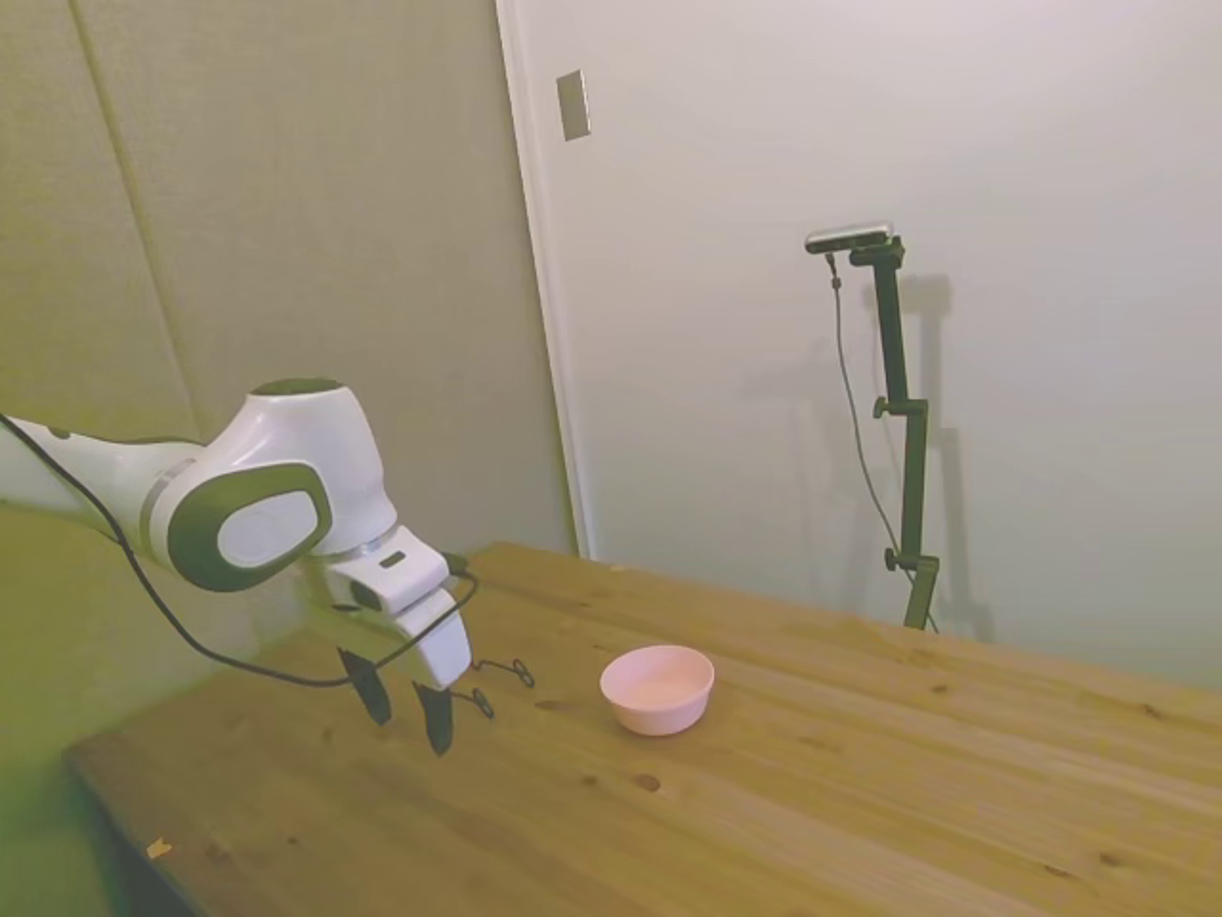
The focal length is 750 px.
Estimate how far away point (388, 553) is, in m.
0.610
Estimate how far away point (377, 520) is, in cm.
60.7
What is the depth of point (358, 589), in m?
0.589
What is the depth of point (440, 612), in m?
0.601
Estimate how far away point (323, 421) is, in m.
0.563
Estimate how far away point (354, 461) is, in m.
0.582
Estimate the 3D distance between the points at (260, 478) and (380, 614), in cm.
14.6
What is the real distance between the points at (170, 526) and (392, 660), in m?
0.215
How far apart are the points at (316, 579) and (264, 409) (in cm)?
14.6
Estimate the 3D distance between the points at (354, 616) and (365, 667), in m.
0.081
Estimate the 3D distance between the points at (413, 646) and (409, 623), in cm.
3.2
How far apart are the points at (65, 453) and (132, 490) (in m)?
0.048
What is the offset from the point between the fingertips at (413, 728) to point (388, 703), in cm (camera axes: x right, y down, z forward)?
-3.1, -1.6, 2.4
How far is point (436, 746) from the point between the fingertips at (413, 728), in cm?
5.0
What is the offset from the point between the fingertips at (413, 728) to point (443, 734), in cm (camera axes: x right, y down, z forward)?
3.7, -0.7, -3.5
